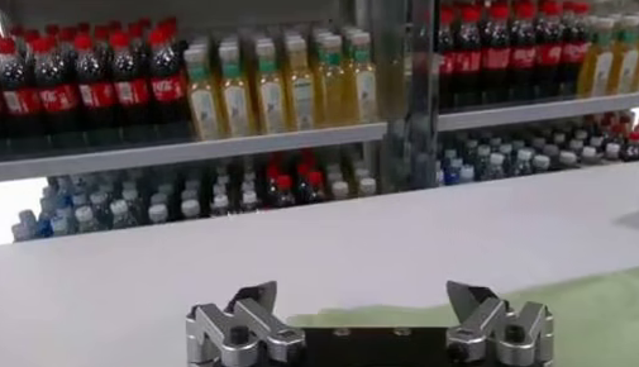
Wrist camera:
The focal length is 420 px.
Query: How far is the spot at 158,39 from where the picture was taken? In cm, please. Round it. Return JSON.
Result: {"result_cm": 87}
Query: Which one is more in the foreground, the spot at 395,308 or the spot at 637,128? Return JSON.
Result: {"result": "spot at 395,308"}
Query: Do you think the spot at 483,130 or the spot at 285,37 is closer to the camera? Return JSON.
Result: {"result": "spot at 285,37"}
